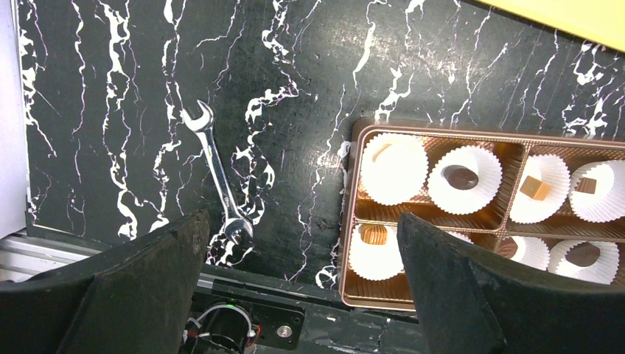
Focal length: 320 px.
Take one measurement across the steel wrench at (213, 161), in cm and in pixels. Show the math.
Real size: about 14.7 cm
Edge pixels: (198, 118), (239, 235)
Size in the image = sqrt((239 - 198)^2 + (235 - 118)^2) = 124 px
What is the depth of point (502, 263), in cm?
8.5
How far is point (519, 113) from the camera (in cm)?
33.5
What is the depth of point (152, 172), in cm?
36.9
